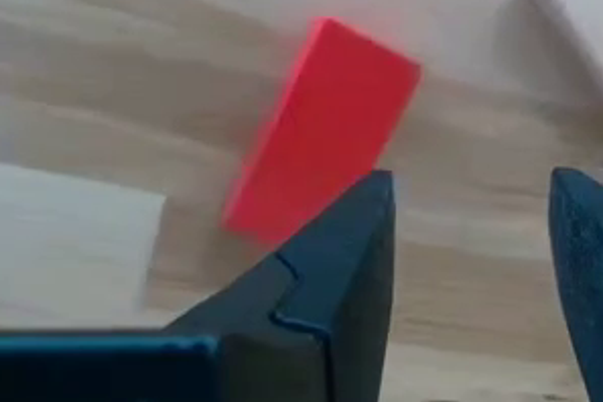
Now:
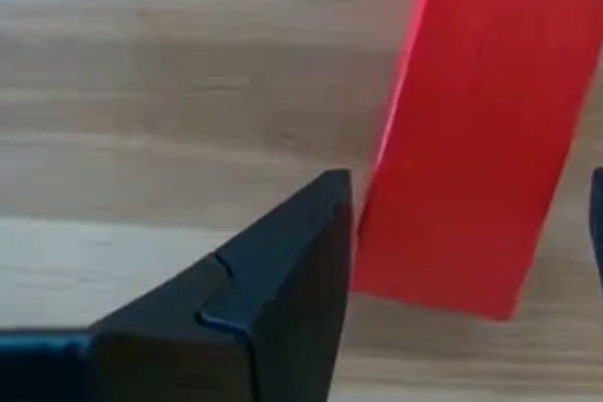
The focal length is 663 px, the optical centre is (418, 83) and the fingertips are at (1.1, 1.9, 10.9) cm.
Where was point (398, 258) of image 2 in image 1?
[261, 210]
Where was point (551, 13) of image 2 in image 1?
[384, 75]
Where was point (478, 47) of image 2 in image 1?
[338, 89]
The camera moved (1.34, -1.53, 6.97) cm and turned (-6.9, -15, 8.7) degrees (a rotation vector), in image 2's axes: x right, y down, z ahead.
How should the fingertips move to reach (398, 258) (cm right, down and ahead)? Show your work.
Match in image 1: (261, 210)
Lens distortion: small
Corrected for the turn = (261, 210) rotated by (6.9, 15, -8.7) degrees = (452, 135)
Parallax in y = 135 − 258 = -123 px
Pixels from centre = 135 − 83 = 52 px
Depth = (focal length × move down − pixels from centre × move ahead) / parallax = (663 × (-1.53) − 52 × 6.97) / (-123) = (-1014.39 − 362.44) / (-123) = -1376.83 / (-123) = 11.2 cm
Right of the camera = (x − centre x) × depth / focal length = (398 − 418) × 11.2 / 663 = -0.3 cm
Down from the camera = (y − centre y) × depth / focal length = (258 − 83) × 11.2 / 663 = 3.0 cm
Offset = (right, down, depth) − fingertips = (-0.3, 3.0, 11.2) − (1.1, 1.9, 10.9) = (-1.4, 1.1, 0.3) cm
Between the fingers? maybe
